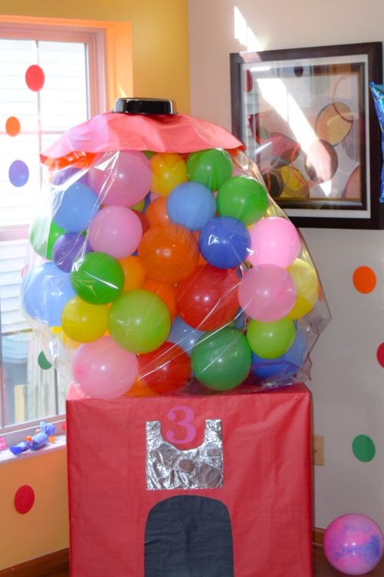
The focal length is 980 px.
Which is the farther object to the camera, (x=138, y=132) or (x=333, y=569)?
(x=333, y=569)

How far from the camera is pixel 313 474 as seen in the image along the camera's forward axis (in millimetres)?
3539

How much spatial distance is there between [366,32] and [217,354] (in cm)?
121

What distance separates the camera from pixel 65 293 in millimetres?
2770

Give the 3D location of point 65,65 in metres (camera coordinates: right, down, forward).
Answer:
(-0.44, -0.78, 3.39)

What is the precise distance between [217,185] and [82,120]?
84cm

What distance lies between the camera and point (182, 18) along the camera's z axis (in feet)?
11.8

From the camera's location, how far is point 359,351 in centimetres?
338

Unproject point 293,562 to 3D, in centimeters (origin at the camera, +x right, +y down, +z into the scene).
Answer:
(31, 83, 302)

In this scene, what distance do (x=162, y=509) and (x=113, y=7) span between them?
66.2 inches

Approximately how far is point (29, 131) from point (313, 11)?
1046mm

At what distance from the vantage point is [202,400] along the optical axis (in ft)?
9.57

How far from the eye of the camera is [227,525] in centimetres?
297

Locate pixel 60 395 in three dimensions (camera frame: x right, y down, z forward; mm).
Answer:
(-465, 379, 3497)

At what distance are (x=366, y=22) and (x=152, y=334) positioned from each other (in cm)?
131

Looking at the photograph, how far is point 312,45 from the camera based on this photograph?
3333 millimetres

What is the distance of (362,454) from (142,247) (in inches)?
47.2

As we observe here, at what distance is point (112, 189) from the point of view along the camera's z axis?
2.73 meters

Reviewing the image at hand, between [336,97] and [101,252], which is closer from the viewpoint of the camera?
[101,252]

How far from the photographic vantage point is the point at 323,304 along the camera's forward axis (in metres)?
2.97
